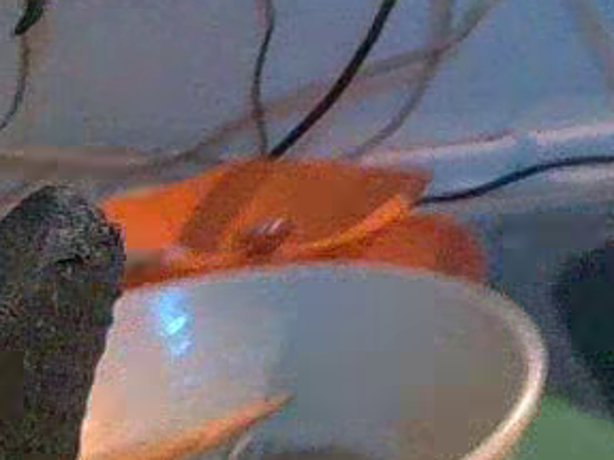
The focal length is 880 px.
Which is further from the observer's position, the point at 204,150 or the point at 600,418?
the point at 204,150

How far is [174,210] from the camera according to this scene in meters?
0.511

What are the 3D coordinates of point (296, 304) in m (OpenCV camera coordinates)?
(-0.004, 0.025, 0.296)

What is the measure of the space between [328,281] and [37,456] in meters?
0.218

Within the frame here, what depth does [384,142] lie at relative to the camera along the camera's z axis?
0.612 metres

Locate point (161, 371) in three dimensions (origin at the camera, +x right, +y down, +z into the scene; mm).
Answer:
(-48, 47, 290)

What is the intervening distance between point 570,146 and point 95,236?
54.5 cm

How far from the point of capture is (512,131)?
0.604m

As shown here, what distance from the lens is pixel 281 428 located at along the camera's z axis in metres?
0.278

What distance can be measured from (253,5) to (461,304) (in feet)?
1.251

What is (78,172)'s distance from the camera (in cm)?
62.4

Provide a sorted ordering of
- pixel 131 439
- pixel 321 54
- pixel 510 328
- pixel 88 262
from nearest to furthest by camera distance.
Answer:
pixel 88 262, pixel 510 328, pixel 131 439, pixel 321 54

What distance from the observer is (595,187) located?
0.581 meters

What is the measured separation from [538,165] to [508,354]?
0.406m

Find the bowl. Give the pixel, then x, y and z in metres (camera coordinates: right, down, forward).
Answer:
(319, 373), at (0.004, 0.046, 0.282)

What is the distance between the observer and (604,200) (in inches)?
21.93

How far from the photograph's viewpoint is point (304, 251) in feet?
1.227

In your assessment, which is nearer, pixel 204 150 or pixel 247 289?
pixel 247 289
